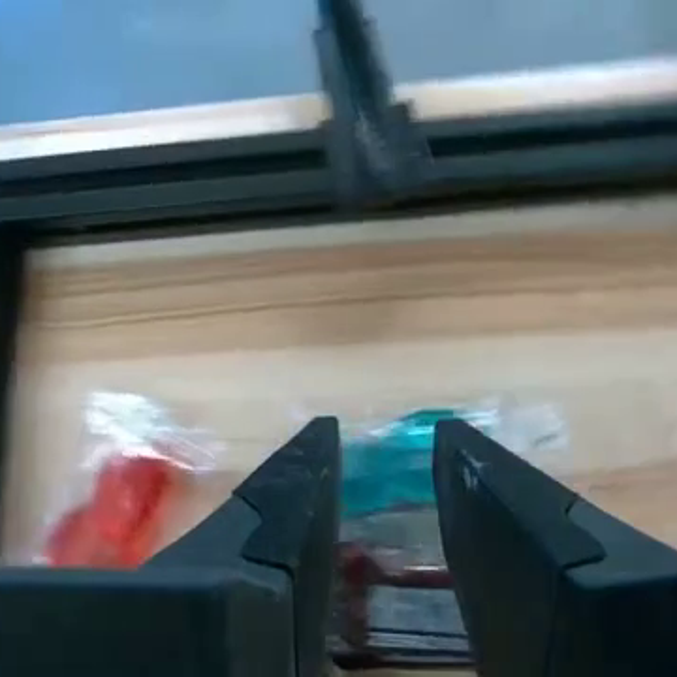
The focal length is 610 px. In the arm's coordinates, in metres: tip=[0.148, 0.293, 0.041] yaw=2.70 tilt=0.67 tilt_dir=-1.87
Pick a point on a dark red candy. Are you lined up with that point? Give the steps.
Dark red candy: at (386, 568)
Spot straight below the gripper: (400, 475)
Error right in the picture ≈ -0.004 m
Error up in the picture ≈ -0.022 m
Picture right, in the arm's axes = (cos(yaw), sin(yaw)) = (cos(2.70), sin(2.70)) = (-0.904, 0.427)
Picture up, in the arm's axes = (-sin(yaw), cos(yaw)) = (-0.427, -0.904)
Move = error right × picture right + error up × picture up = -0.004 × (-0.904, 0.427) + (-0.022) × (-0.427, -0.904) = (0.013, 0.018) m
Target = tip + move = (0.148, 0.293) + (0.013, 0.018) = (0.161, 0.311) m
Length of the move = √(0.013² + 0.018²) = 0.022 m
Lined up (within 0.02 m)? 0.022 ≥ 0.02, so no
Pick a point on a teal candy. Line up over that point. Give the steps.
Teal candy: at (401, 461)
Spot straight below the gripper: (400, 475)
Error right in the picture ≈ 0.001 m
Error up in the picture ≈ 0.004 m
Picture right, in the arm's axes = (cos(yaw), sin(yaw)) = (cos(2.70), sin(2.70)) = (-0.904, 0.427)
Picture up, in the arm's axes = (-sin(yaw), cos(yaw)) = (-0.427, -0.904)
Move = error right × picture right + error up × picture up = 0.001 × (-0.904, 0.427) + 0.004 × (-0.427, -0.904) = (-0.003, -0.003) m
Target = tip + move = (0.148, 0.293) + (-0.003, -0.003) = (0.145, 0.290) m
Length of the move = √((-0.003)² + (-0.003)²) = 0.004 m
Lined up before moving (within 0.02 m)? 0.004 < 0.02, so yes
